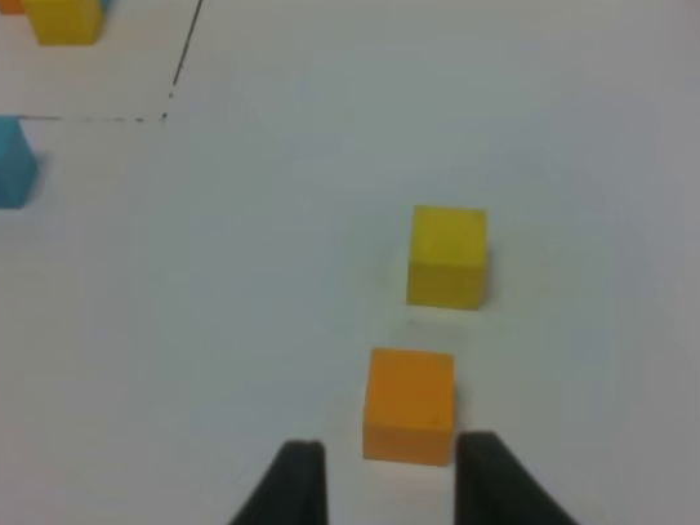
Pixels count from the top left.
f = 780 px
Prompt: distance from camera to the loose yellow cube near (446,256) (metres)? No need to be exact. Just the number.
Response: 0.41

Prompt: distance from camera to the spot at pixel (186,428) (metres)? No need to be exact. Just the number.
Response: 0.39

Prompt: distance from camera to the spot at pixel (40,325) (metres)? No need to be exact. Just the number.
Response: 0.44

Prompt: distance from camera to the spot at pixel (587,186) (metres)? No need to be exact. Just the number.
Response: 0.50

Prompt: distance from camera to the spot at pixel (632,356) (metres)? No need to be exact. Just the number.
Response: 0.42

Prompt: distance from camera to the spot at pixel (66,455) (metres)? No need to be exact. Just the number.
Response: 0.39

